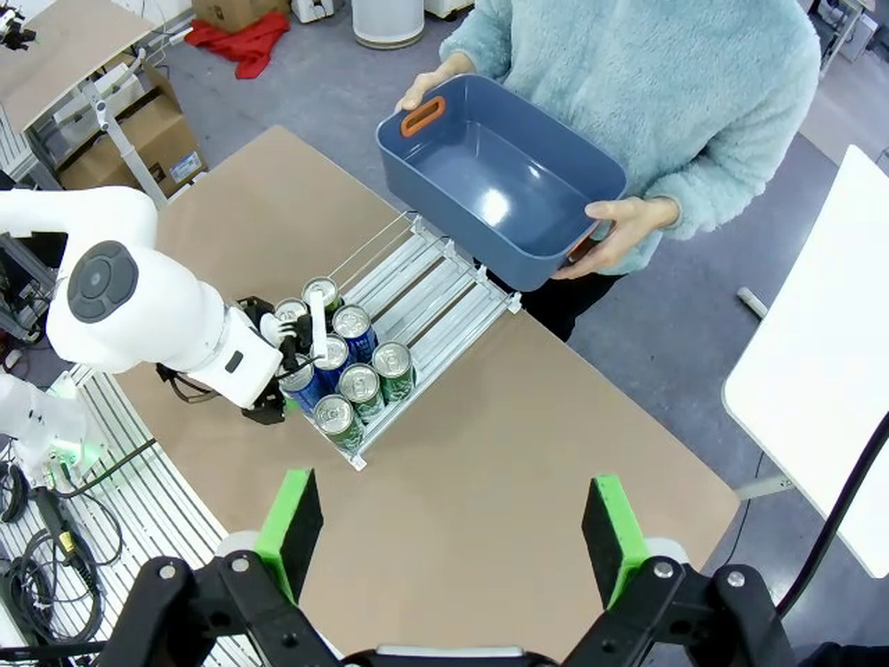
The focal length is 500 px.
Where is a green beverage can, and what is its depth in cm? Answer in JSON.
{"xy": [359, 381], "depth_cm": 63.3}
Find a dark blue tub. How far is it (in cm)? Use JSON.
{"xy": [492, 170], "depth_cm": 68.4}
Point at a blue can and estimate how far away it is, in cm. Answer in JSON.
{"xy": [353, 327], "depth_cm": 66.1}
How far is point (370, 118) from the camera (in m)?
2.16
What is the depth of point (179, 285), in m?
0.36
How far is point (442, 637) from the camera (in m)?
0.64
